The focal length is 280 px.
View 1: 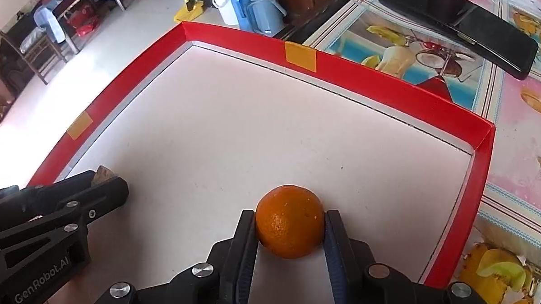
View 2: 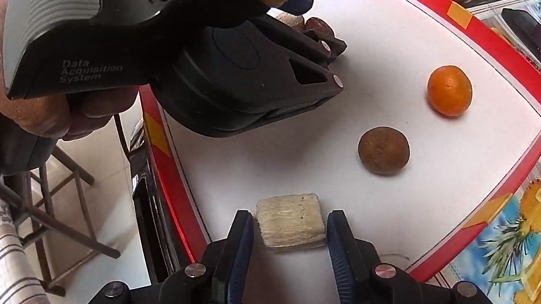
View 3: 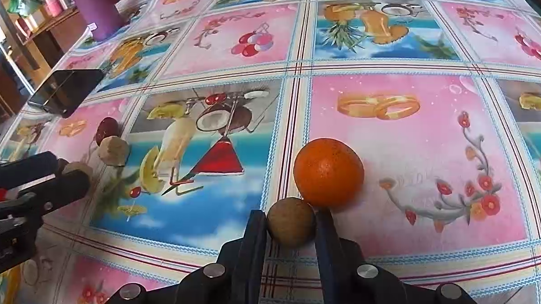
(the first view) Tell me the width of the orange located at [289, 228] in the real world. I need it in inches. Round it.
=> About 1 inch.
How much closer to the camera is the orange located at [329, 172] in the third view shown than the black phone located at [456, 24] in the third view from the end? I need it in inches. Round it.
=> 3 inches.
